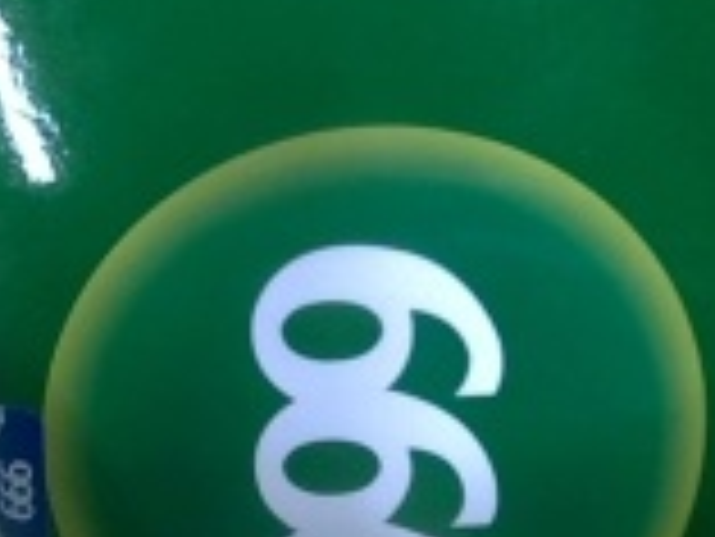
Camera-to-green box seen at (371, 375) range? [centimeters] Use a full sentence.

The green box seen at (371, 375) is at a depth of 8.0 centimeters.

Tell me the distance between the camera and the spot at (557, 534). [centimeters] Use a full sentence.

The spot at (557, 534) is at a depth of 8.4 centimeters.

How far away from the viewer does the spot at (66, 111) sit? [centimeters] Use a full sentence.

Measured from the camera, the spot at (66, 111) is 7.5 centimeters away.

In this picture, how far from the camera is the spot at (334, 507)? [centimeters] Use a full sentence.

Relative to the camera, the spot at (334, 507) sits at a depth of 8.2 centimeters.

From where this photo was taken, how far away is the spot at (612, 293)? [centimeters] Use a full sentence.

The spot at (612, 293) sits 8.0 centimeters from the camera.

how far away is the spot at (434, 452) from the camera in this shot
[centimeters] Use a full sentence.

By my estimate, the spot at (434, 452) is 8.2 centimeters from the camera.

